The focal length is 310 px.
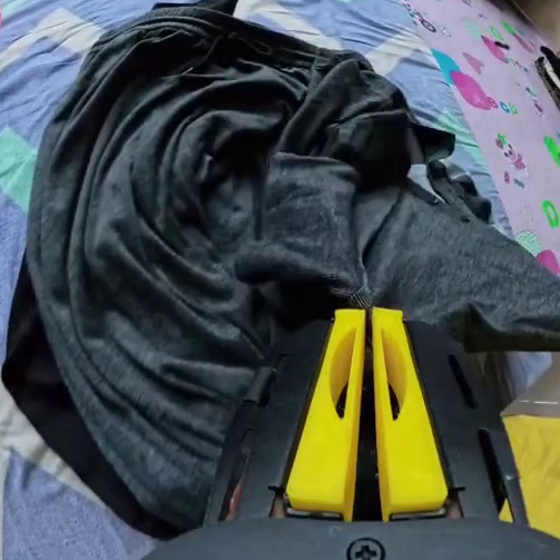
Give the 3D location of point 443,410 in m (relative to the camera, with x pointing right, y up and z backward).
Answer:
(0.041, -0.034, -0.069)

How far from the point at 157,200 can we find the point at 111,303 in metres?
0.081

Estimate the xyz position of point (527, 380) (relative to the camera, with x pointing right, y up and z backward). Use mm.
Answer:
(364, -149, -353)

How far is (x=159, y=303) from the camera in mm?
224

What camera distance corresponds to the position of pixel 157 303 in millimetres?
224

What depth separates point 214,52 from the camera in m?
0.295

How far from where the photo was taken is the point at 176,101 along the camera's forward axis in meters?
0.274

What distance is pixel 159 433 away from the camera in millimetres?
198

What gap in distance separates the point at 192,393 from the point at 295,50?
1.242ft

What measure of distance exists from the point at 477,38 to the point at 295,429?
113.5cm

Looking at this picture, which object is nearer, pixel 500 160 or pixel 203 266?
pixel 203 266

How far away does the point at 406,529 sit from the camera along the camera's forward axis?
4.1 cm

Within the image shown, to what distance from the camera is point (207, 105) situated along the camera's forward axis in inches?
10.66

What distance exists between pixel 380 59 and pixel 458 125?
170mm

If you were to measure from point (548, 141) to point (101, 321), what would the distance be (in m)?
1.089

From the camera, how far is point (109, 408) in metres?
0.196

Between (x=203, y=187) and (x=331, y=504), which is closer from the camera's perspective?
(x=331, y=504)

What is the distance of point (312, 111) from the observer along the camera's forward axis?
28.7 centimetres

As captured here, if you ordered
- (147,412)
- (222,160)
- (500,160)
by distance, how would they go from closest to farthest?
(147,412) → (222,160) → (500,160)

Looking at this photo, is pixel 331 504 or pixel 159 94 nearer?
pixel 331 504

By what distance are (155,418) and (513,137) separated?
0.863 meters

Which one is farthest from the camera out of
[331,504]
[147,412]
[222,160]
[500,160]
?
[500,160]

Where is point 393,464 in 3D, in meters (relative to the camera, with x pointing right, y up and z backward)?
(0.024, -0.042, -0.060)
